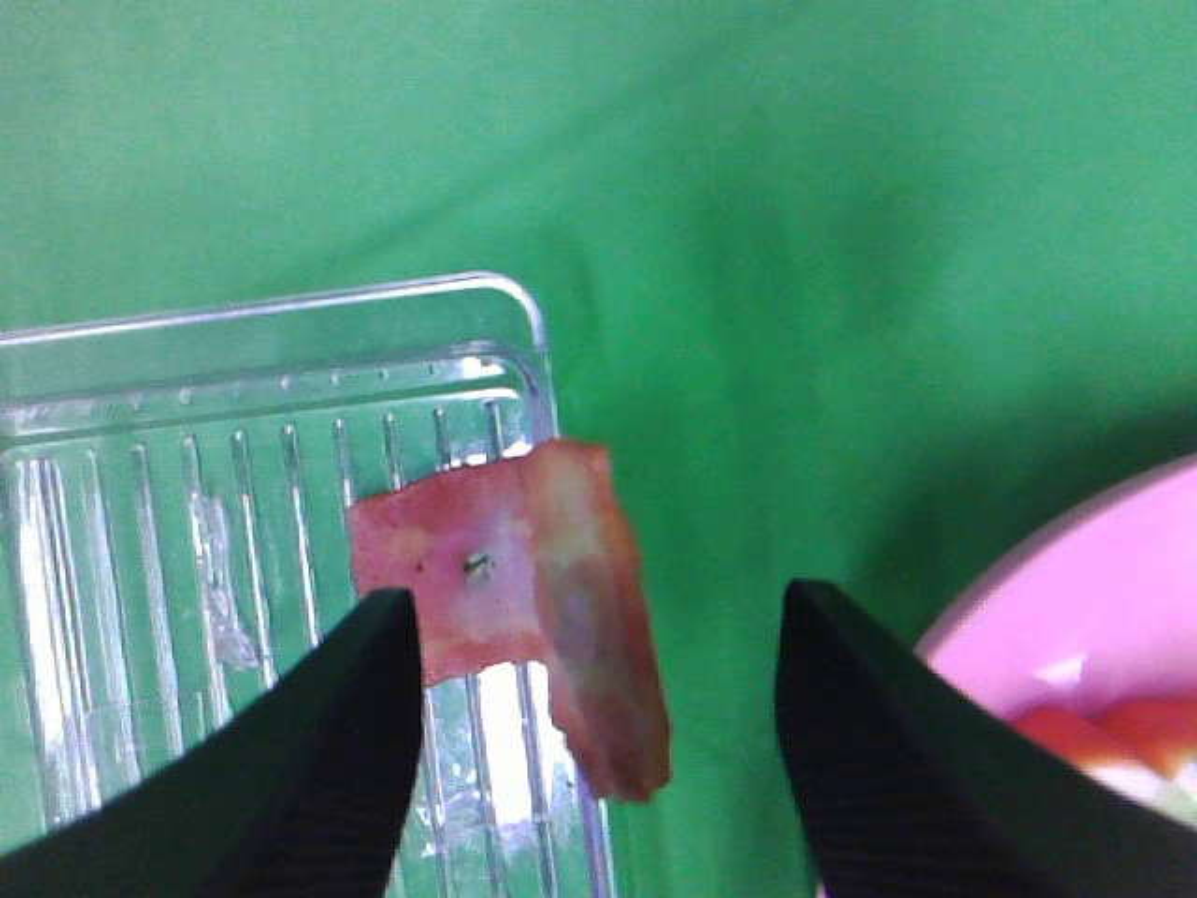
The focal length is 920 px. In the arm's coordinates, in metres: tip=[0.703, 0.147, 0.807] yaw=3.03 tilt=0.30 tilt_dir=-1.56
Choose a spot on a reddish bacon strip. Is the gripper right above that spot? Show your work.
Reddish bacon strip: pixel (513, 550)
Spot straight below the gripper: (594, 650)
Offset right in the picture ≈ -0.019 m
Offset up in the picture ≈ -0.004 m
Picture right, in the arm's axes = (cos(yaw), sin(yaw)) = (cos(3.03), sin(3.03)) = (-0.994, 0.111)
Picture up, in the arm's axes = (-sin(yaw), cos(yaw)) = (-0.111, -0.994)
Move = offset right × picture right + offset up × picture up = -0.019 × (-0.994, 0.111) + (-0.004) × (-0.111, -0.994) = (0.019, 0.002) m
New position = tip + move = (0.703, 0.147) + (0.019, 0.002) = (0.722, 0.149) m
Distance to move = √(0.019² + 0.002²) = 0.019 m
Lined up (within 0.02 m)? 0.019 < 0.02, so yes
